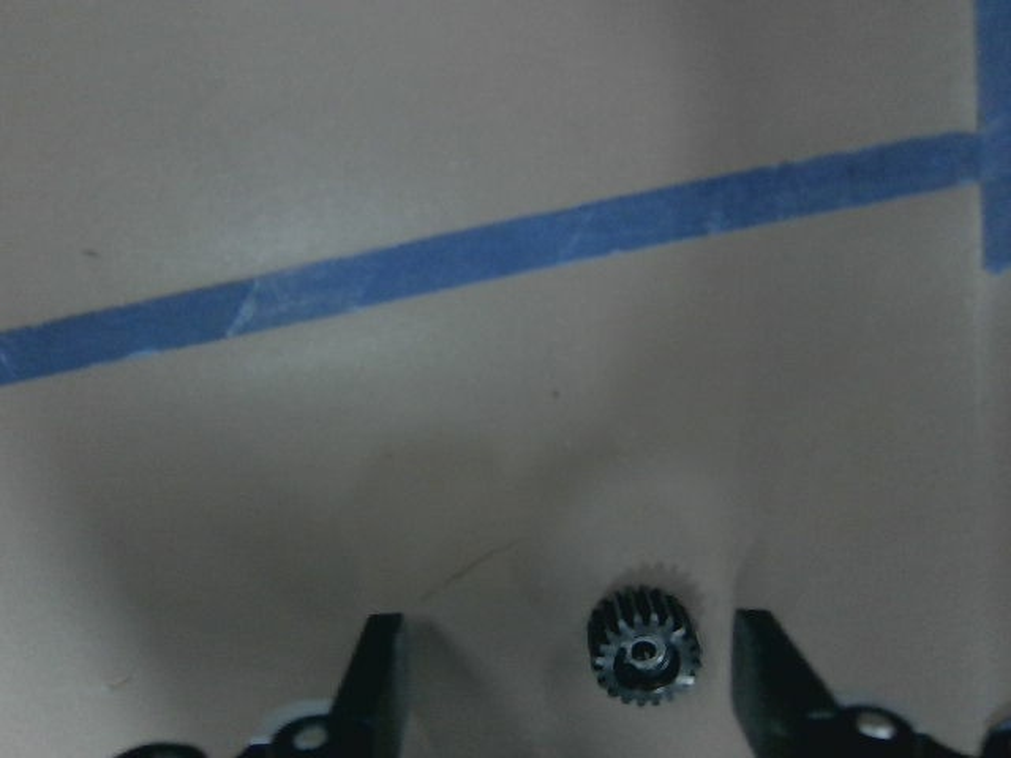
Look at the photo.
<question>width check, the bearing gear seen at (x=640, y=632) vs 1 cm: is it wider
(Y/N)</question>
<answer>Y.</answer>
